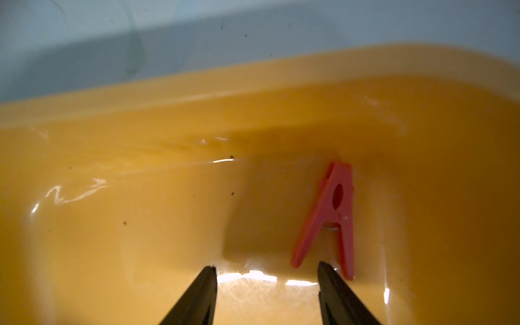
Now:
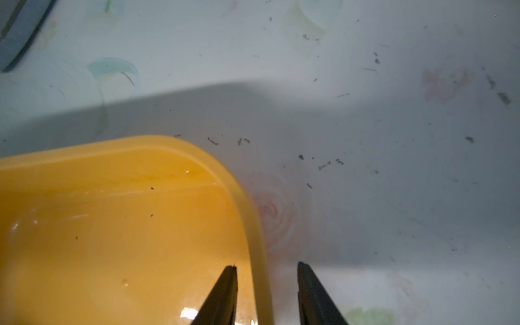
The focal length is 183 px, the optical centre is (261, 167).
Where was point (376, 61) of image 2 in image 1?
out of view
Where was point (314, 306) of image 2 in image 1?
on the gripper
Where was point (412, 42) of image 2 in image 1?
out of view
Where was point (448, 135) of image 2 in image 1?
out of view
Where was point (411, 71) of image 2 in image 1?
out of view
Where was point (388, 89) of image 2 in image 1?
out of view
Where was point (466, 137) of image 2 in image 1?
out of view
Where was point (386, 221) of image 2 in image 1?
out of view
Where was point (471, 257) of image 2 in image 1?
out of view
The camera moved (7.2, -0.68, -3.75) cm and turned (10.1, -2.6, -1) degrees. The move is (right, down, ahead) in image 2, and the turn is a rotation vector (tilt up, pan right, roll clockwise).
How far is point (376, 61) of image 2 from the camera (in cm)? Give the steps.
In image 1: out of view, so can't triangulate
Estimated depth ≈ 13.5 cm
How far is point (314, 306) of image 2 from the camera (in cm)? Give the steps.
In image 1: it moves with the camera, so can't triangulate
Estimated depth ≈ 6.4 cm
